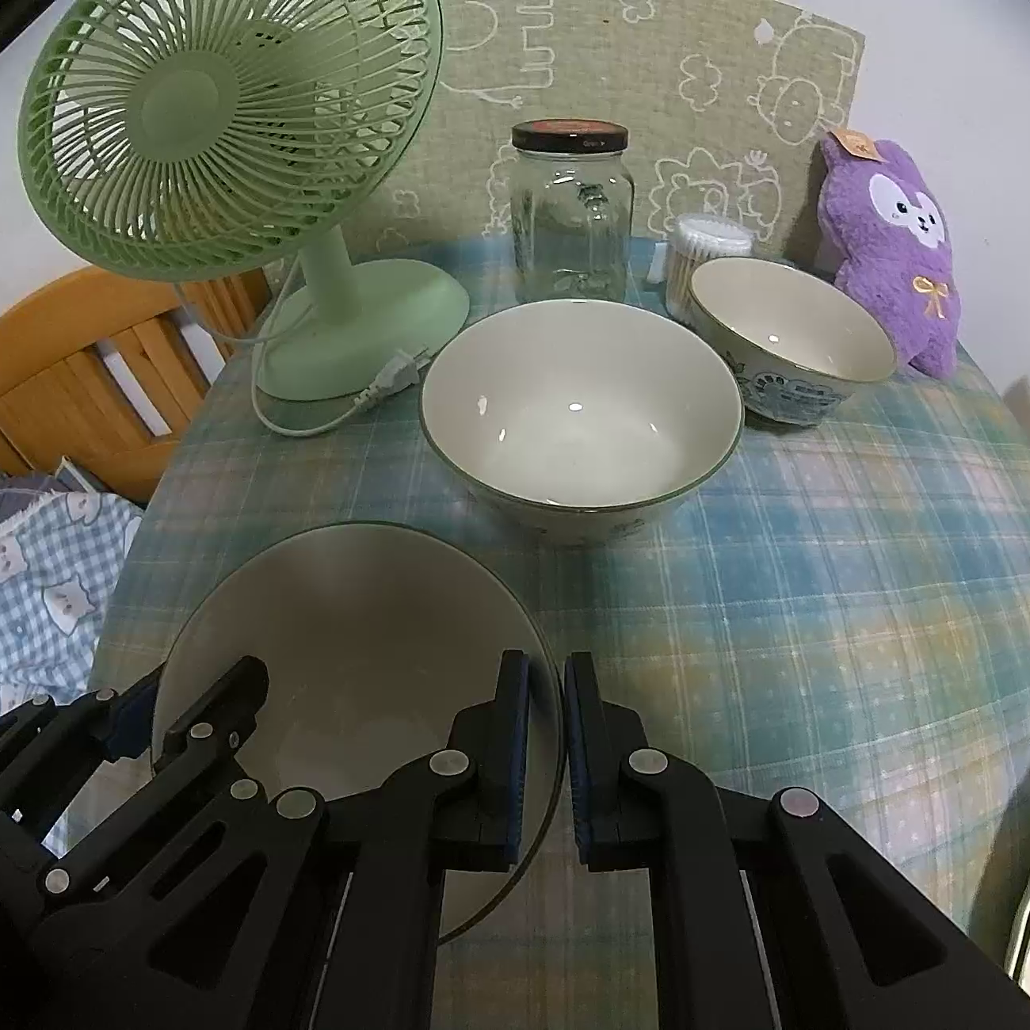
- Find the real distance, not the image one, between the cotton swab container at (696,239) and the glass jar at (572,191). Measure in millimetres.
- The estimated distance from the glass jar at (572,191) to the cotton swab container at (696,239) is 91mm.
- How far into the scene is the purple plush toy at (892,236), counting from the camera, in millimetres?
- As far as I can tell, the purple plush toy at (892,236) is 247mm from the camera.
